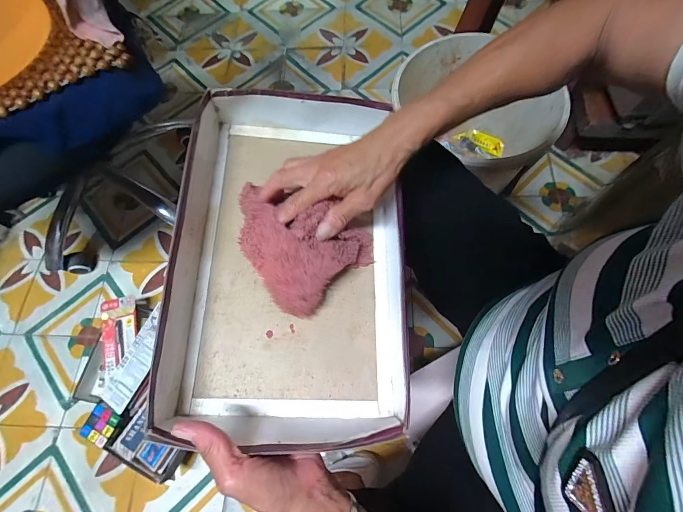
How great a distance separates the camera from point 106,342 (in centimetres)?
74.0

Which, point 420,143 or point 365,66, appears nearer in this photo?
point 420,143

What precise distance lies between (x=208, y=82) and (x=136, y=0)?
59.0 cm

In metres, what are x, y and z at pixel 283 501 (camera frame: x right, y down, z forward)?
(-0.042, 0.180, 0.235)

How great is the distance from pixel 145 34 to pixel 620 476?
169.3 cm

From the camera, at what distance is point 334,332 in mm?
329

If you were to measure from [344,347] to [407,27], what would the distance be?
120.7 centimetres

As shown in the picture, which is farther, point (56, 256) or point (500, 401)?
point (56, 256)

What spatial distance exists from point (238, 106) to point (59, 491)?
2.937 ft

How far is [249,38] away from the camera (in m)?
1.17

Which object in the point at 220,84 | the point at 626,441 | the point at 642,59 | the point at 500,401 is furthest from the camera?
the point at 220,84

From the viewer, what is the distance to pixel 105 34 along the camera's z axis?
52.8 cm

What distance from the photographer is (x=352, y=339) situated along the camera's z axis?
0.33 metres

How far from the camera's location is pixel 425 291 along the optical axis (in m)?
0.60

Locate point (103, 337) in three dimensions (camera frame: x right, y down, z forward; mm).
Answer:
(-555, 190, 743)

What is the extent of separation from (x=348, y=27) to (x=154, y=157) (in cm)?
81.0

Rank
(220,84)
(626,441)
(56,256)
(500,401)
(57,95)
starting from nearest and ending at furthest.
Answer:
(626,441) → (500,401) → (57,95) → (56,256) → (220,84)

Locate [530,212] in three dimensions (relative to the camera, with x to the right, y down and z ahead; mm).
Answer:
(500, -116, 846)

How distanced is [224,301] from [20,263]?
3.142 feet

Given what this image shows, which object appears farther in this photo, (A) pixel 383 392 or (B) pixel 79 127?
(B) pixel 79 127

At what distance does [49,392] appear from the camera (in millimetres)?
767

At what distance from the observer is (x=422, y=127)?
0.938 ft

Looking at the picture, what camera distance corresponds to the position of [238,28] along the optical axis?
1208 mm
